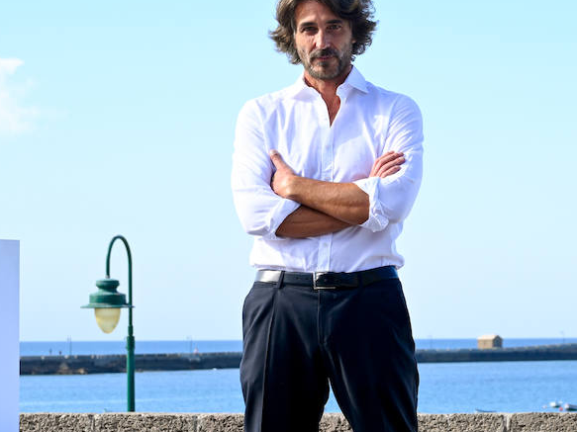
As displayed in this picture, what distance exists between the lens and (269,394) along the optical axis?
3742 millimetres

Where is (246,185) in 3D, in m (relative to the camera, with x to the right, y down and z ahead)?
(-0.12, -0.09, 3.92)

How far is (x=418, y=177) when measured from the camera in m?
3.84

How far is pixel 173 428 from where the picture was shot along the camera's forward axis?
20.7ft

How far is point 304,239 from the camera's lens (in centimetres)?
381

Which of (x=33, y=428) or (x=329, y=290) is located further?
(x=33, y=428)

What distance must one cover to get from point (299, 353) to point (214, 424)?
2679mm

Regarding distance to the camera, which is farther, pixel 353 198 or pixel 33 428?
pixel 33 428

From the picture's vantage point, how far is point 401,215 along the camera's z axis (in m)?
3.75

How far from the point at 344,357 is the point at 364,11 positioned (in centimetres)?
111

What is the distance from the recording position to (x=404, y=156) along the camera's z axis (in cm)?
385

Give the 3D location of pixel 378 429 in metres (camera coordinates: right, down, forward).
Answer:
(0.26, 0.61, 3.70)

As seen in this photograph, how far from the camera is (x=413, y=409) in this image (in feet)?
12.5

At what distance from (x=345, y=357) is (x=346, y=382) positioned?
72mm

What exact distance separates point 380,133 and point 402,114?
9cm

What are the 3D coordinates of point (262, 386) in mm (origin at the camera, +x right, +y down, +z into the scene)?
(-73, 486, 3744)

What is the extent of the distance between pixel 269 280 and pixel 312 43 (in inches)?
28.8

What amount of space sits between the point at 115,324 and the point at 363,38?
9.55m

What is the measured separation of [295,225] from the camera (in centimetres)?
379

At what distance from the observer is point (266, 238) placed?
387 cm
